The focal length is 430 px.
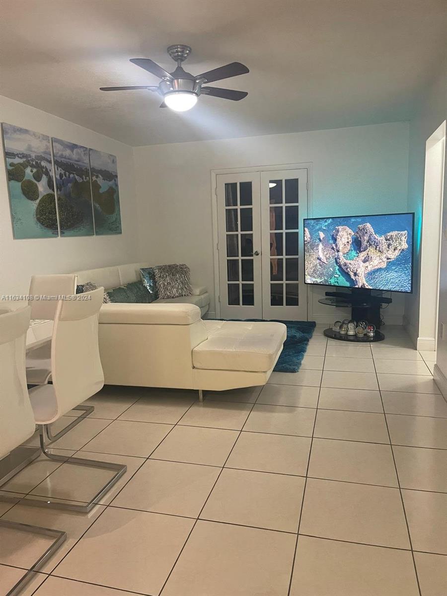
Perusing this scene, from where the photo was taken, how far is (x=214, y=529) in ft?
6.02

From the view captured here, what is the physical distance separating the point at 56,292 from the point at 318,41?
2598 mm

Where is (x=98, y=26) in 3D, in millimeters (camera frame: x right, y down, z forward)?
(-762, -1650, 2598)

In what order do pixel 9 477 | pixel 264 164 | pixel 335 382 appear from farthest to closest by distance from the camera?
pixel 264 164 → pixel 335 382 → pixel 9 477

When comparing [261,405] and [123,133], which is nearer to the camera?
[261,405]

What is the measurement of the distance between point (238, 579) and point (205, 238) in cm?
490

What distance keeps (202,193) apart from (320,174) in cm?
163

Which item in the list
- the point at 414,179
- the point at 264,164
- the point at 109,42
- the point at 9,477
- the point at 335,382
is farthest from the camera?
the point at 264,164

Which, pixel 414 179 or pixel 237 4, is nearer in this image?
pixel 237 4

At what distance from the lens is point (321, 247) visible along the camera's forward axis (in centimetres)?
513

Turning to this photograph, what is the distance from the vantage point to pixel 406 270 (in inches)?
176

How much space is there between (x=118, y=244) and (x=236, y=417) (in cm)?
347

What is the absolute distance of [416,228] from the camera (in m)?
4.59

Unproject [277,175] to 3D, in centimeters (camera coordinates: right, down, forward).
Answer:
(72, -163, 568)

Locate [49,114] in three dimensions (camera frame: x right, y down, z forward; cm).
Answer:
(-174, -183, 429)

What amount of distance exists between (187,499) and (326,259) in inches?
144

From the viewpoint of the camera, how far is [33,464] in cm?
243

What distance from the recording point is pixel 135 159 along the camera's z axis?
616 cm

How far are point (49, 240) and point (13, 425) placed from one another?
9.78 feet

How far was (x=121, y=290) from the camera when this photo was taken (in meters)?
4.57

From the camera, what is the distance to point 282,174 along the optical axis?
566cm

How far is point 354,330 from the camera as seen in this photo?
4.83 meters

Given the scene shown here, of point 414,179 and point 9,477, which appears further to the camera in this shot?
point 414,179
